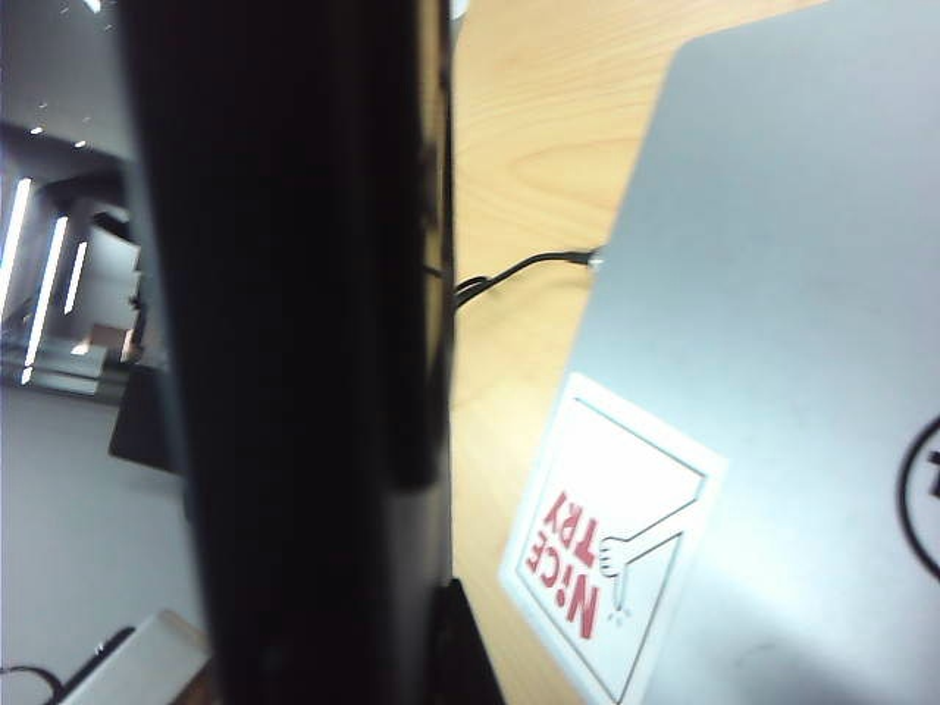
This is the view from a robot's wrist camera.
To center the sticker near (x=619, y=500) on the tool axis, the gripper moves 54mm to the right and 78mm down.
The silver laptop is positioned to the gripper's right.
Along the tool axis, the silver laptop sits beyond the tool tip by 105mm.
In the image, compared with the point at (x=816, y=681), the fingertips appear higher.
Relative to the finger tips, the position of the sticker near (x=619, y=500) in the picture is higher.
